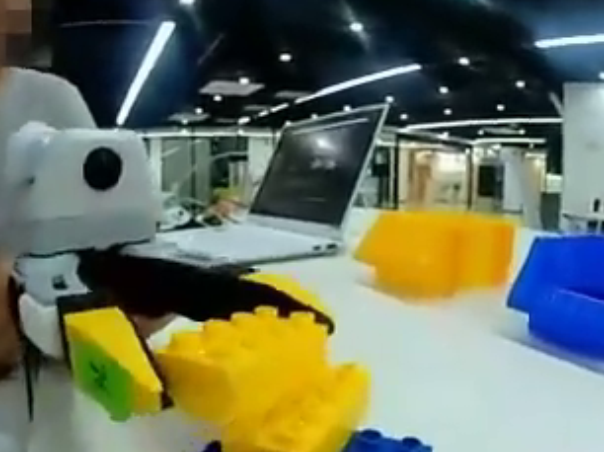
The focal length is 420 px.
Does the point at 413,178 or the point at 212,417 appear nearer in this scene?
the point at 212,417

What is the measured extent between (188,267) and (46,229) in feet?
0.25

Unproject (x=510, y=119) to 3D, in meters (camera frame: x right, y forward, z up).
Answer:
(2.693, 4.895, 1.499)

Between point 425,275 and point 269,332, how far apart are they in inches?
11.85

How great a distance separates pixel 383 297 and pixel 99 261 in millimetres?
288

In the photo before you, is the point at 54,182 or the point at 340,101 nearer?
the point at 54,182

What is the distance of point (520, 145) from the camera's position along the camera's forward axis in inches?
192.81

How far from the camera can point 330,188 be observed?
697mm

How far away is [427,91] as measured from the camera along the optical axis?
5182 mm

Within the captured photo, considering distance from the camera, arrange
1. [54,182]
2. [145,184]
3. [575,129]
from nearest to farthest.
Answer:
[54,182], [145,184], [575,129]

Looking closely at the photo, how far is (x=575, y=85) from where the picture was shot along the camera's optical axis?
169.96 inches

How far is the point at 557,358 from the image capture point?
0.814ft

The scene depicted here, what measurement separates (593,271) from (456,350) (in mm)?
208

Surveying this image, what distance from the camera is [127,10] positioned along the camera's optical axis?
3.53 m

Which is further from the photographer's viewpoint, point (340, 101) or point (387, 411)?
point (340, 101)

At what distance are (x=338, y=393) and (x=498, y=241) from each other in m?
0.37

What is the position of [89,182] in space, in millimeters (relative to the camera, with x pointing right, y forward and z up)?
(-107, 193, 26)

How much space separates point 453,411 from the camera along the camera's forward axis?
0.19 meters

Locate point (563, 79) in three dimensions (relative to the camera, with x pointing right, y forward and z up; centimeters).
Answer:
(329.0, 438.2, 203.6)

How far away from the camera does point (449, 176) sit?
4.89 m

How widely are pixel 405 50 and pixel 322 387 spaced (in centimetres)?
494.1

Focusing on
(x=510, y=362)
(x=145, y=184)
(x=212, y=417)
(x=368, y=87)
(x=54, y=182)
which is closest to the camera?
(x=212, y=417)

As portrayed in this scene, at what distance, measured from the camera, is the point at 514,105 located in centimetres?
484.4
